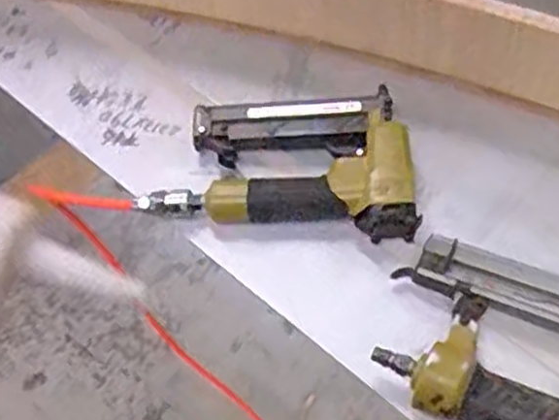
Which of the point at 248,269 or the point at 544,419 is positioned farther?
the point at 248,269

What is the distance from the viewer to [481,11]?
0.636 meters

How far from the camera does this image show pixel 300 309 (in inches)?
23.12

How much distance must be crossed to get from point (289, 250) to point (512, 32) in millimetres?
263

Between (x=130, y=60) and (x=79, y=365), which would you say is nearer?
(x=130, y=60)

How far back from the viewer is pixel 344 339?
579 mm

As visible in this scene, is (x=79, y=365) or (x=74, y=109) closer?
(x=74, y=109)

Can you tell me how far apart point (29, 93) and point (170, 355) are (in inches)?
30.79

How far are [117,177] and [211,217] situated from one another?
109 mm

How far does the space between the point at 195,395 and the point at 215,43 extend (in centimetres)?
82.8

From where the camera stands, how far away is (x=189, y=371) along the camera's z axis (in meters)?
1.426

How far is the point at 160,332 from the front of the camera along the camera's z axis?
1489 mm

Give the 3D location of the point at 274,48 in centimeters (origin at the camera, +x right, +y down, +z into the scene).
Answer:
(-0.5, -15.9, 76.0)

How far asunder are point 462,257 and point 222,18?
1.233 ft

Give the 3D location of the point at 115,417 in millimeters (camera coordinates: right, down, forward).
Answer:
(-306, 387, 1405)

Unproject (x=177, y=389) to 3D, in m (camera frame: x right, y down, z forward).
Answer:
(-0.192, 0.337, 1.414)

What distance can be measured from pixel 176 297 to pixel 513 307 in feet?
3.528

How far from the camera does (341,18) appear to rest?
2.443 ft

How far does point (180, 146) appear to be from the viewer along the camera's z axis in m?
0.695

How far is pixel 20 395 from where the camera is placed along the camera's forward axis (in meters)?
1.473

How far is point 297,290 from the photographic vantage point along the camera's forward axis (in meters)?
0.600

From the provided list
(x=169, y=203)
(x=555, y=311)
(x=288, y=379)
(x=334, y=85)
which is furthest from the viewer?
(x=288, y=379)

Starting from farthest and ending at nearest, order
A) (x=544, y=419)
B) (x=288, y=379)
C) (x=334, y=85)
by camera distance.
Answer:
(x=288, y=379) → (x=334, y=85) → (x=544, y=419)
